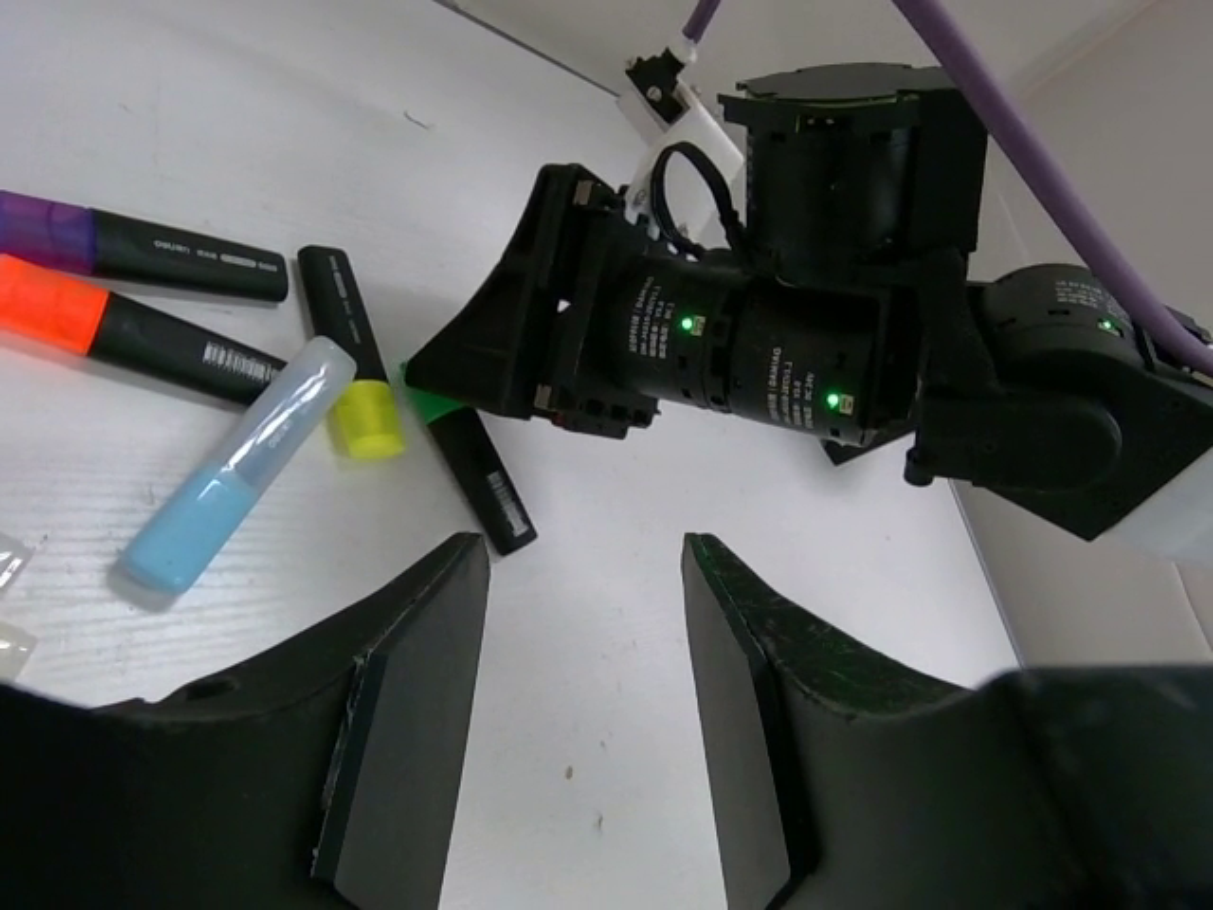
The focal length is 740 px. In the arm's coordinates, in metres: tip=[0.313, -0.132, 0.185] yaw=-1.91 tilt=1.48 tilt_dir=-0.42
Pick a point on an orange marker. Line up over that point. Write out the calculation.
Orange marker: pixel (52, 308)
Spot straight below the gripper: (279, 713)
Error right in the picture ≈ -0.111 m
Error up in the picture ≈ 0.114 m
Picture right, in the arm's axes = (cos(yaw), sin(yaw)) = (cos(-1.91), sin(-1.91)) = (-0.333, -0.943)
Picture up, in the arm's axes = (-sin(yaw), cos(yaw)) = (0.943, -0.333)
Move = error right × picture right + error up × picture up = -0.111 × (-0.333, -0.943) + 0.114 × (0.943, -0.333) = (0.144, 0.067) m
Goal = tip + move = (0.313, -0.132) + (0.144, 0.067) = (0.457, -0.065) m
Length of the move = √(0.144² + 0.067²) = 0.159 m
Lined up before the move (within 0.02 m)? 0.159 ≥ 0.02, so no
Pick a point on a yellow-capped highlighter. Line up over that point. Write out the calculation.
Yellow-capped highlighter: pixel (364, 412)
Spot straight below the gripper: (279, 713)
Error right in the picture ≈ 0.002 m
Error up in the picture ≈ 0.124 m
Picture right, in the arm's axes = (cos(yaw), sin(yaw)) = (cos(-1.91), sin(-1.91)) = (-0.333, -0.943)
Picture up, in the arm's axes = (-sin(yaw), cos(yaw)) = (0.943, -0.333)
Move = error right × picture right + error up × picture up = 0.002 × (-0.333, -0.943) + 0.124 × (0.943, -0.333) = (0.116, -0.043) m
Goal = tip + move = (0.313, -0.132) + (0.116, -0.043) = (0.429, -0.175) m
Length of the move = √(0.116² + (-0.043)²) = 0.124 m
Lined up before the move (within 0.02 m)? 0.124 ≥ 0.02, so no
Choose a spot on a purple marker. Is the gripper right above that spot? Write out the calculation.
Purple marker: pixel (57, 236)
Spot straight below the gripper: (279, 713)
Error right in the picture ≈ -0.120 m
Error up in the picture ≈ 0.143 m
Picture right, in the arm's axes = (cos(yaw), sin(yaw)) = (cos(-1.91), sin(-1.91)) = (-0.333, -0.943)
Picture up, in the arm's axes = (-sin(yaw), cos(yaw)) = (0.943, -0.333)
Move = error right × picture right + error up × picture up = -0.120 × (-0.333, -0.943) + 0.143 × (0.943, -0.333) = (0.175, 0.066) m
Goal = tip + move = (0.313, -0.132) + (0.175, 0.066) = (0.488, -0.066) m
Length of the move = √(0.175² + 0.066²) = 0.187 m
Lined up (within 0.02 m)? 0.187 ≥ 0.02, so no
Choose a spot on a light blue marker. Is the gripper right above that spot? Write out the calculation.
Light blue marker: pixel (175, 548)
Spot straight below the gripper: (279, 713)
Error right in the picture ≈ -0.051 m
Error up in the picture ≈ 0.042 m
Picture right, in the arm's axes = (cos(yaw), sin(yaw)) = (cos(-1.91), sin(-1.91)) = (-0.333, -0.943)
Picture up, in the arm's axes = (-sin(yaw), cos(yaw)) = (0.943, -0.333)
Move = error right × picture right + error up × picture up = -0.051 × (-0.333, -0.943) + 0.042 × (0.943, -0.333) = (0.057, 0.034) m
Goal = tip + move = (0.313, -0.132) + (0.057, 0.034) = (0.370, -0.098) m
Length of the move = √(0.057² + 0.034²) = 0.066 m
Lined up (within 0.02 m)? 0.066 ≥ 0.02, so no
